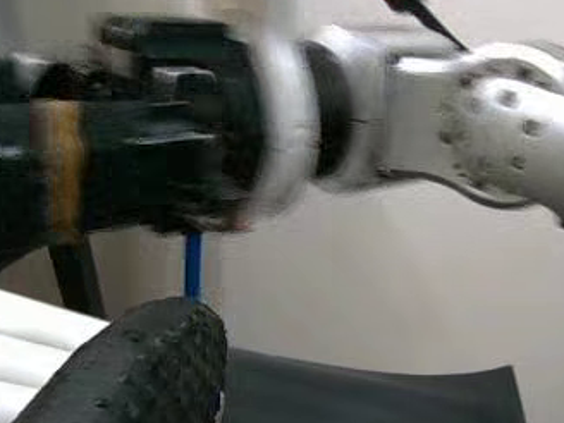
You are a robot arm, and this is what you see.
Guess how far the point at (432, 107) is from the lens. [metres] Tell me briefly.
Close to 0.235 m.

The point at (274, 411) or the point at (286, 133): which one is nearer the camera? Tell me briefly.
Going with the point at (286, 133).

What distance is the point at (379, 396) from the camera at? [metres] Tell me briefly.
Approximately 0.408 m.

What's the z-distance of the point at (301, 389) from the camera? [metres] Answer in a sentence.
Its depth is about 0.406 m.

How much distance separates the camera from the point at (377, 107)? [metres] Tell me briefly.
Approximately 0.237 m.

